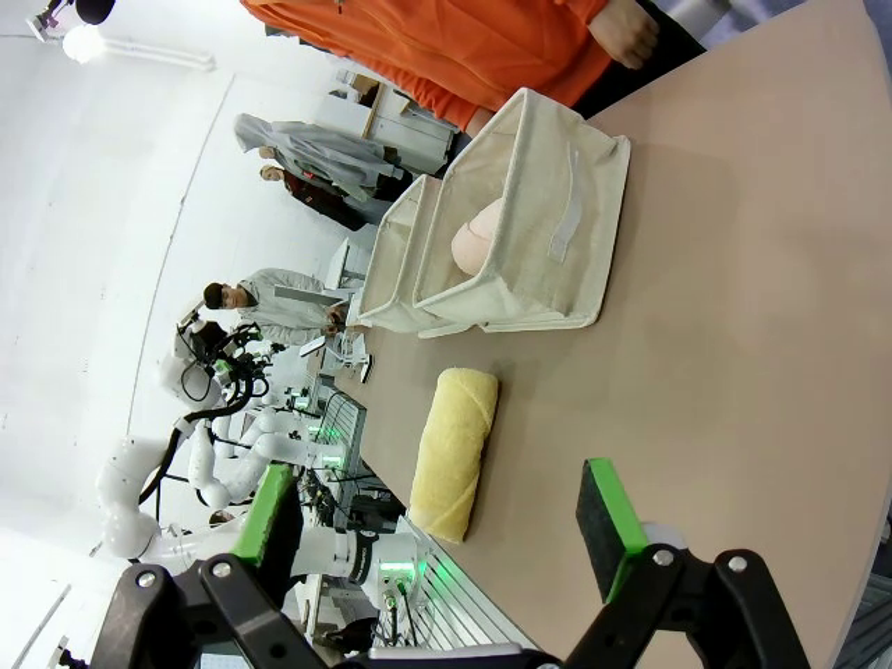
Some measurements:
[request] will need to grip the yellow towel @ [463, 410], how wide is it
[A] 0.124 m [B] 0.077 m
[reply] B
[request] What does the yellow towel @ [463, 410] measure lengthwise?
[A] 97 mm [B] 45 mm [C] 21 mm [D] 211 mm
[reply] D
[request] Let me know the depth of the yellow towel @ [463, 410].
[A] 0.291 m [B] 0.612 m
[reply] B
